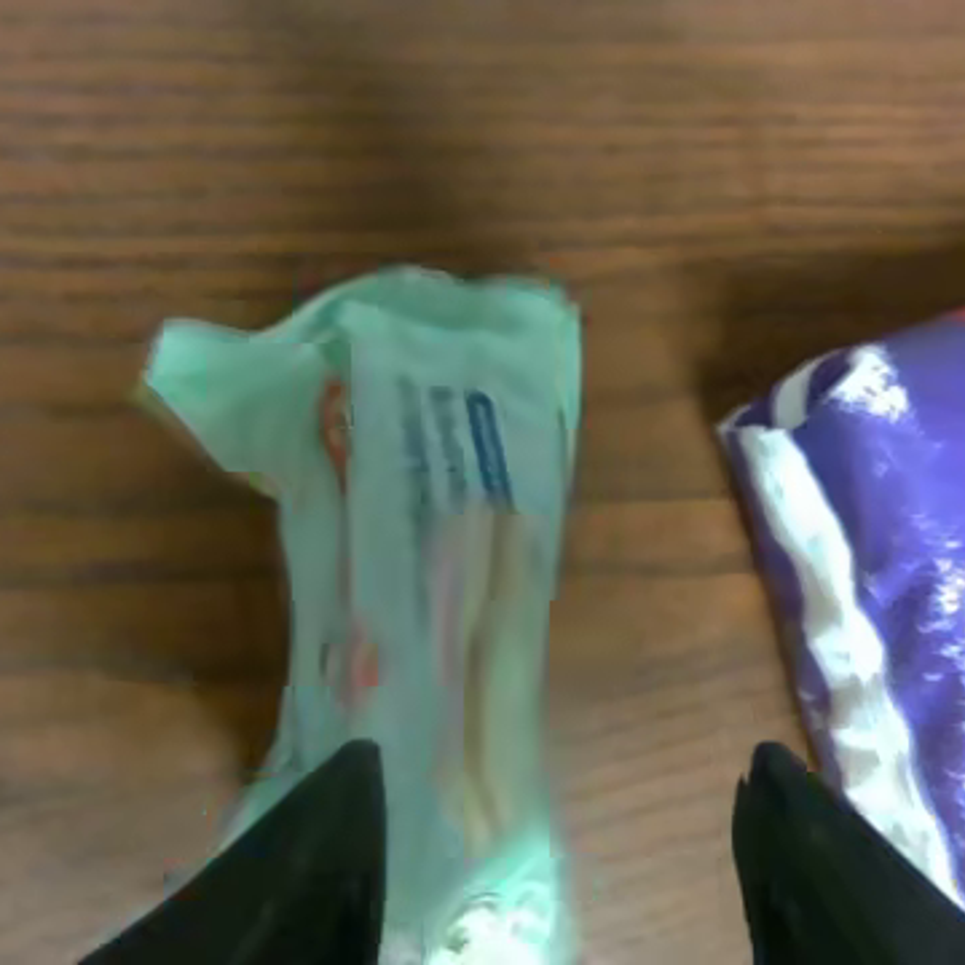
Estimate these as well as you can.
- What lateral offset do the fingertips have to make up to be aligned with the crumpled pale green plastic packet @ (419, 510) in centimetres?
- That's 1.7cm to the left.
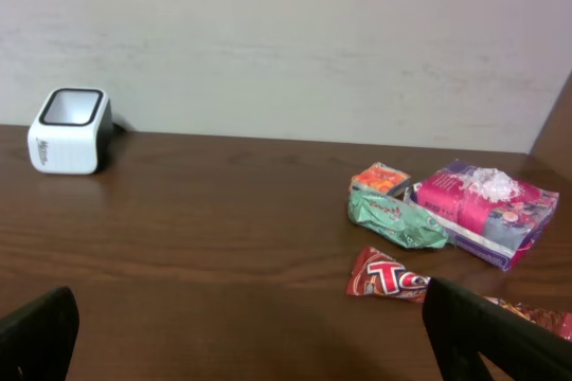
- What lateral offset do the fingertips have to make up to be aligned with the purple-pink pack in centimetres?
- That's 26.1cm to the right.
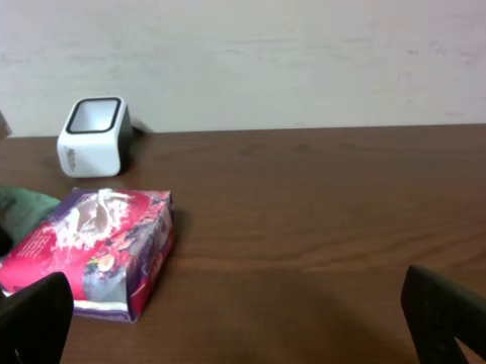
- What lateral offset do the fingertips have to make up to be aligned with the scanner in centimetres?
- That's 19.2cm to the left.
